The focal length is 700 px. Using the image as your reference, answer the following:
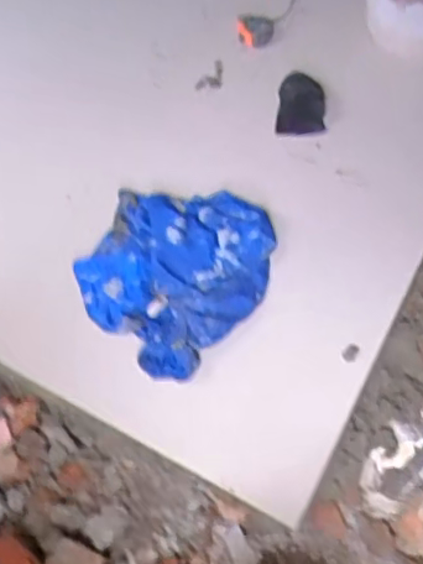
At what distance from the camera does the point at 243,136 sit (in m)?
1.590

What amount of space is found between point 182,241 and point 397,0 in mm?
594

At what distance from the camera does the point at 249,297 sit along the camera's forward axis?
3.767 ft

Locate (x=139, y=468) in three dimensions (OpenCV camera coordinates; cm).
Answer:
(-11.5, 29.4, 110.7)

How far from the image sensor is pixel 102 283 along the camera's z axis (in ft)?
3.874

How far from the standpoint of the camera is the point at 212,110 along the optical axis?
58.37 inches

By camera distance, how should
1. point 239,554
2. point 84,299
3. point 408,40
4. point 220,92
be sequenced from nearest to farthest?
point 239,554 < point 84,299 < point 408,40 < point 220,92

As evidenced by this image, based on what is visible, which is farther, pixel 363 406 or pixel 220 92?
pixel 220 92

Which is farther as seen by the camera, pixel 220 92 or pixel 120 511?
pixel 220 92

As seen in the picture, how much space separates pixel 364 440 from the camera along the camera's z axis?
1094mm

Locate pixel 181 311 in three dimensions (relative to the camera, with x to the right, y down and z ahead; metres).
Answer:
(-0.049, 0.047, 1.128)

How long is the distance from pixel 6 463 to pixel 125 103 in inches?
31.16

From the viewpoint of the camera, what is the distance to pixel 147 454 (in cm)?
109.9

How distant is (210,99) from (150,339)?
58.3cm

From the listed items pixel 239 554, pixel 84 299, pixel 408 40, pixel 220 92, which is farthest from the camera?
pixel 220 92

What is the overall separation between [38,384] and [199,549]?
0.361 metres

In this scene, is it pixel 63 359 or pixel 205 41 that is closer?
pixel 63 359

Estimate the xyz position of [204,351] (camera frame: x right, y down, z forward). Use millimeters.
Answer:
(-11, 111, 1111)

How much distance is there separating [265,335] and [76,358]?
31.2 cm

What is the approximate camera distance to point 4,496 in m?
1.091

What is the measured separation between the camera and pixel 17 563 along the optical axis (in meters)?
1.012

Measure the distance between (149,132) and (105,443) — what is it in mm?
753

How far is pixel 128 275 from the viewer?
116.6 cm
